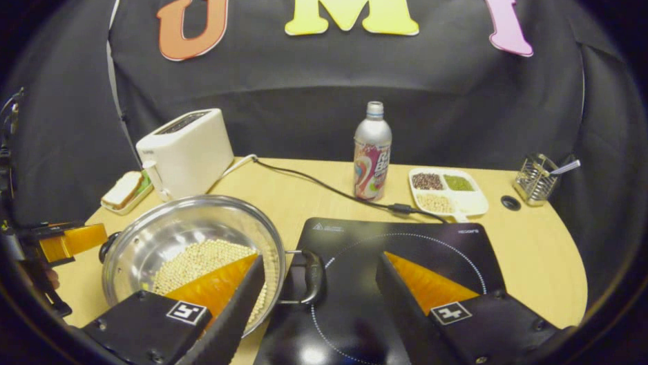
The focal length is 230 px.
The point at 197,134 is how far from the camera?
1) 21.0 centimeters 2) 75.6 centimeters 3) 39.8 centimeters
3) 39.8 centimeters
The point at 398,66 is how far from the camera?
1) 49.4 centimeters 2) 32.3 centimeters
1) 49.4 centimeters
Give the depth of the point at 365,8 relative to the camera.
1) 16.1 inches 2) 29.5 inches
1) 16.1 inches
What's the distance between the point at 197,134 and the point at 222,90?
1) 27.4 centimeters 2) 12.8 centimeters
1) 27.4 centimeters
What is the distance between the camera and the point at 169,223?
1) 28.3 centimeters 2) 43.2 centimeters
1) 28.3 centimeters
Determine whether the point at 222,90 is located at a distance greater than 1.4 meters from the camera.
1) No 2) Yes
1) No
